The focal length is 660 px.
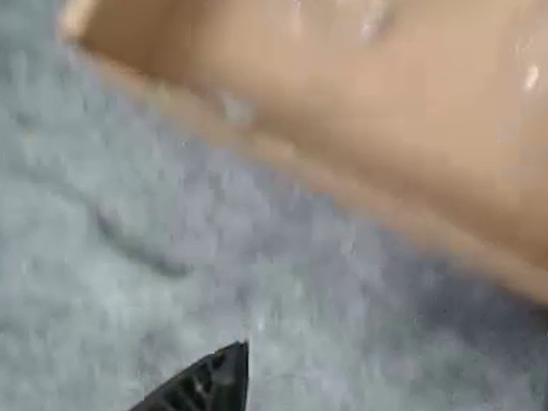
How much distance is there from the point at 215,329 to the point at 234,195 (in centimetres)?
4.1

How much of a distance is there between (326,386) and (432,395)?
3.2 centimetres

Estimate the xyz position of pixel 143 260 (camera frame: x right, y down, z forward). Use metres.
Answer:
(-0.040, 0.017, 0.205)

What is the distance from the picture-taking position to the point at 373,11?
0.693ft

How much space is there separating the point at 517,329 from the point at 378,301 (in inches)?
1.72

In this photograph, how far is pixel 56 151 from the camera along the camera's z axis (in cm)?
21.0

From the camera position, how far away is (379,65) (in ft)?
0.686

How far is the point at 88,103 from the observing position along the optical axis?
212mm

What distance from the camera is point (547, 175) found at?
20.2 cm

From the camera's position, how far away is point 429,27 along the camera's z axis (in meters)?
0.210

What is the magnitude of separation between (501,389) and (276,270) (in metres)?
0.078

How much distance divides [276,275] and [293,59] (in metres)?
0.067

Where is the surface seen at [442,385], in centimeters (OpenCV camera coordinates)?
(5.1, 5.5, 19.6)

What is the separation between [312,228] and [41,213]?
0.269ft

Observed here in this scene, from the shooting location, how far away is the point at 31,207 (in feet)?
0.682

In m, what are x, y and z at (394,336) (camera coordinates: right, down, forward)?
(0.037, 0.040, 0.198)

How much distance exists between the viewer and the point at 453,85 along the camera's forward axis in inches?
8.14

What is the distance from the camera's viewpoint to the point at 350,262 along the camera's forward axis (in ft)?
0.662
